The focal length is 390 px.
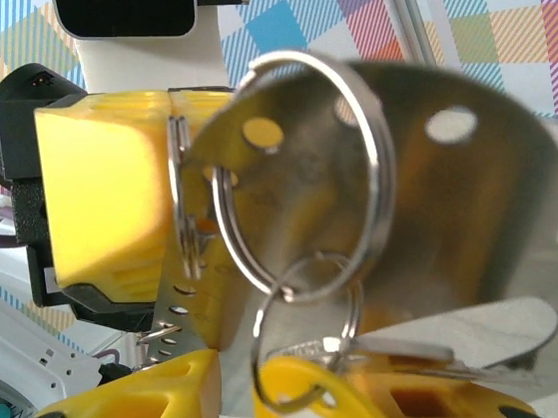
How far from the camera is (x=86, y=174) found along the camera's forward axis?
0.201ft

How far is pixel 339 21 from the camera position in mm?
744

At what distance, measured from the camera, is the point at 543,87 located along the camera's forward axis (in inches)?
25.05

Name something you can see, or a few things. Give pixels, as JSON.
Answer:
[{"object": "yellow-headed key", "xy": [321, 405]}, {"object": "silver keyring", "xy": [301, 172]}, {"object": "smaller ring", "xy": [308, 332]}, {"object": "plain silver key", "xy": [446, 358]}]

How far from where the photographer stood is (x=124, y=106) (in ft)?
0.269

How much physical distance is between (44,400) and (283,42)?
0.648m

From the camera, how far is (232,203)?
5.4cm

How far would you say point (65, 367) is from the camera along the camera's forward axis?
0.419 meters

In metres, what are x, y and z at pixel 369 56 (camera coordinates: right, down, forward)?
(0.180, -0.303, 0.790)

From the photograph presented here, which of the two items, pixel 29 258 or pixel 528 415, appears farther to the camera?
pixel 29 258

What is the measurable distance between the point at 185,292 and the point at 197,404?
0.77 inches

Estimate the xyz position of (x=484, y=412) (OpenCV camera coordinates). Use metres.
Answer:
(0.033, 0.032, 0.061)

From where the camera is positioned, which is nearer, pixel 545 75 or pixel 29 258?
pixel 29 258

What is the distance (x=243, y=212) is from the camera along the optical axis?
0.057 meters

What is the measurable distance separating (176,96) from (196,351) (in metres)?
0.064

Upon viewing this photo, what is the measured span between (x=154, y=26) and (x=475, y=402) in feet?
0.425

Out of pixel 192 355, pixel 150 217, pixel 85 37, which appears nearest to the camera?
pixel 150 217

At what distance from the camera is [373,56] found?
0.792 metres
